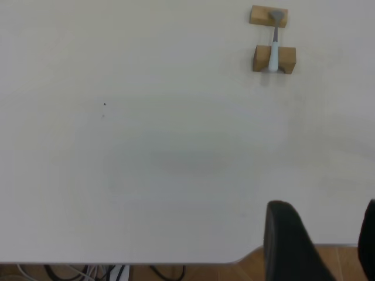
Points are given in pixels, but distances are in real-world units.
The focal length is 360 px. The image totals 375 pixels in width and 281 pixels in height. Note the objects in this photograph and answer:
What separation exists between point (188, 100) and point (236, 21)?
0.561ft

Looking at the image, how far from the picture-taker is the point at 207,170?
1.634 ft

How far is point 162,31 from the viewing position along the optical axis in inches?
23.66

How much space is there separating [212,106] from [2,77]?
333mm

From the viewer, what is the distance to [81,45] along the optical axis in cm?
59.2

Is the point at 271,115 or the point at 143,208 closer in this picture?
the point at 143,208

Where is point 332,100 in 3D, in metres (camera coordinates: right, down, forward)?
(0.210, -0.066, 0.540)

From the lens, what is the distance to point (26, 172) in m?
0.502

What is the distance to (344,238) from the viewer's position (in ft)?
1.496

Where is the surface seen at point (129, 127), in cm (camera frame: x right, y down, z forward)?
(-9.1, -2.6, 52.7)

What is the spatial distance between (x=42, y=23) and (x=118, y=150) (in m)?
0.278

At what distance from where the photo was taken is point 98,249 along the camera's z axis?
457 mm

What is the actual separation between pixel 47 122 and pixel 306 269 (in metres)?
0.514

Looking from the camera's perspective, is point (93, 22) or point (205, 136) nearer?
point (205, 136)

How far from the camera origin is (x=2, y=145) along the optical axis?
52.0 centimetres

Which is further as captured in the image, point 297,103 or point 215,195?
point 297,103

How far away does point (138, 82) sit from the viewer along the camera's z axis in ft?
1.836
